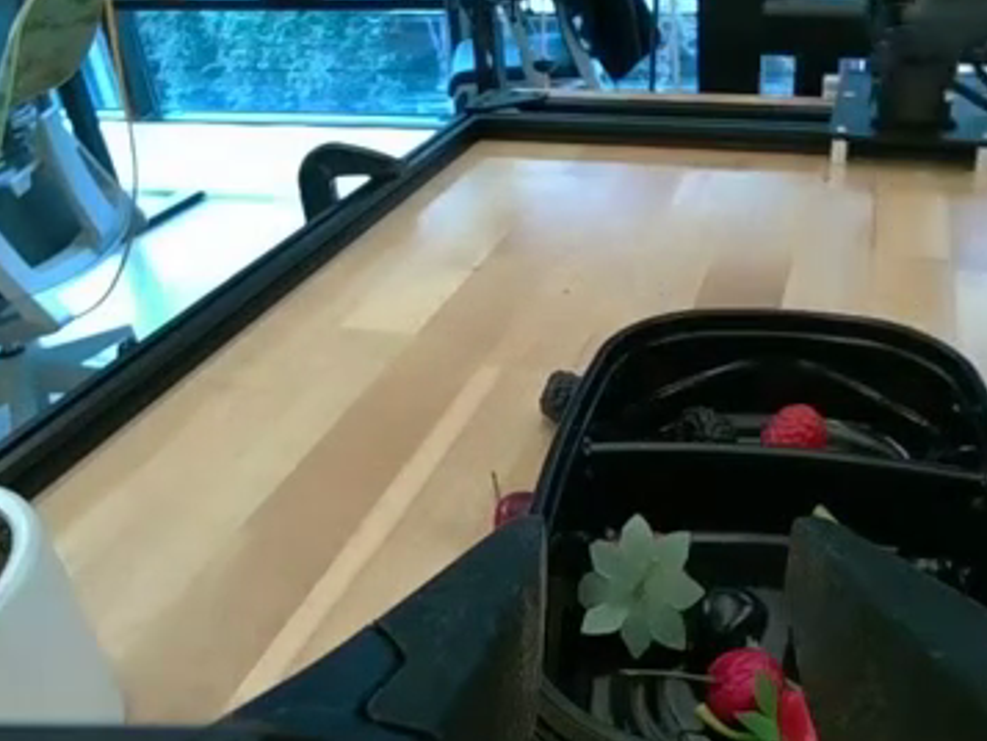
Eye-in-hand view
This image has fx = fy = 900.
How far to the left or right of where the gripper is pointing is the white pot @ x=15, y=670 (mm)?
left 155
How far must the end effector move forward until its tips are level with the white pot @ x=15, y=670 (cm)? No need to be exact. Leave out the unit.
9
